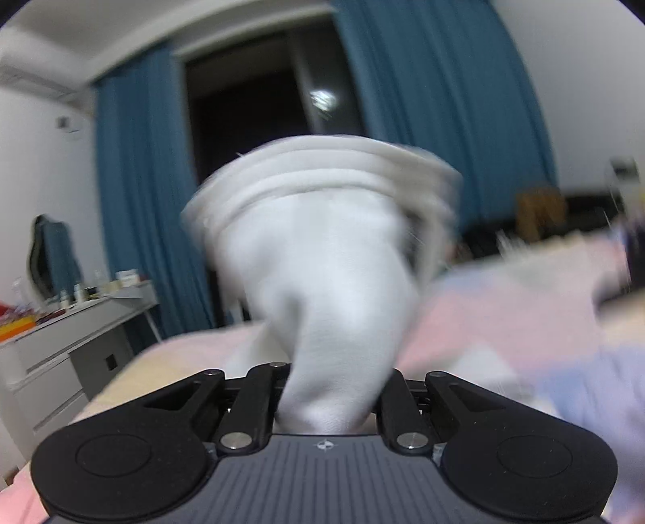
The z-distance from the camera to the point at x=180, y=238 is 190cm.
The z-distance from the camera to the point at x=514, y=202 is 179cm.
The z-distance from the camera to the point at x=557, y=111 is 145cm.
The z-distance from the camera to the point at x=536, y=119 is 165cm.
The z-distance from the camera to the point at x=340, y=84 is 184cm.
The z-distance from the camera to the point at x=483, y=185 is 177cm.
